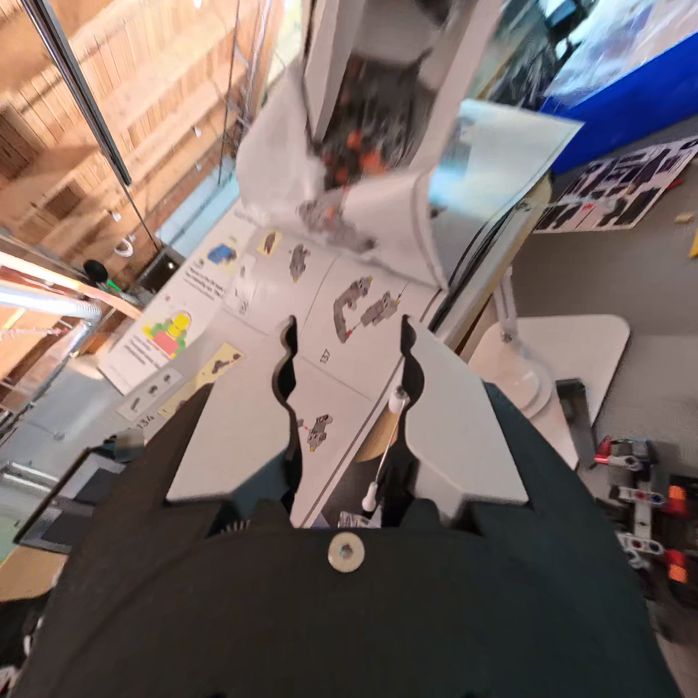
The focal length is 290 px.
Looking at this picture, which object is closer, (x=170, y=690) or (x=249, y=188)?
(x=170, y=690)

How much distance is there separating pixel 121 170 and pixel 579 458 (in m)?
5.22

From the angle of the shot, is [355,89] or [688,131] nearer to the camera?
[355,89]

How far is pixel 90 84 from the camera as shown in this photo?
3132 millimetres

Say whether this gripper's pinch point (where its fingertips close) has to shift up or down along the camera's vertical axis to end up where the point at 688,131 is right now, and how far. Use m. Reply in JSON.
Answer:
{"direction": "up", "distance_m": 0.276}

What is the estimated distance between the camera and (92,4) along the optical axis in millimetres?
2388

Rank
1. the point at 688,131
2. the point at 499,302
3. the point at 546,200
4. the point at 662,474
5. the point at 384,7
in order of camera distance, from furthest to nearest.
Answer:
the point at 688,131
the point at 499,302
the point at 546,200
the point at 662,474
the point at 384,7

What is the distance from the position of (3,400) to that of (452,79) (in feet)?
25.06

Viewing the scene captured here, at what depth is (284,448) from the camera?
0.233ft

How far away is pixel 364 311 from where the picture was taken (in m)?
0.24

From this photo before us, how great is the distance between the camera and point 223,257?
326 millimetres

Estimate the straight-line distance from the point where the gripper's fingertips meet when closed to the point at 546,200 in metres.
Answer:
0.25

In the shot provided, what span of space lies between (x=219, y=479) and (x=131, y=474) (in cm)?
2.0

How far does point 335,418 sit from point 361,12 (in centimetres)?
23.1

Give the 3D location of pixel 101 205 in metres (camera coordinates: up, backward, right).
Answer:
(2.162, -4.415, -3.724)

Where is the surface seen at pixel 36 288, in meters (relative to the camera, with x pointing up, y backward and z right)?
(0.771, -3.755, -4.007)

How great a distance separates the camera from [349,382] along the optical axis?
0.774 feet

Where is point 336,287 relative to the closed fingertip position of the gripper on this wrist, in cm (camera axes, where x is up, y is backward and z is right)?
(3.7, -9.8, -1.1)

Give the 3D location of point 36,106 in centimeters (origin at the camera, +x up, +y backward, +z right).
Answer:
(232.3, -280.7, -299.2)

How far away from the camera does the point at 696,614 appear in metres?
0.18

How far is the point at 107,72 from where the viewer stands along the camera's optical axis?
3.22m

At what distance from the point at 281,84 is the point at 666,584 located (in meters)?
0.38

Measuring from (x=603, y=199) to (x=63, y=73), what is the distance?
3690 mm

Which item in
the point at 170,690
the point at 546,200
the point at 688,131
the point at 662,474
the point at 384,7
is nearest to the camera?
the point at 170,690

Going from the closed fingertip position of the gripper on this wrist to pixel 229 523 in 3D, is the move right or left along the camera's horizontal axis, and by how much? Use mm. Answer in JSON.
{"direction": "left", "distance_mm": 26}

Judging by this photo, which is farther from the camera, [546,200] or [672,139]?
[672,139]

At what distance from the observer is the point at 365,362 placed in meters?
0.23
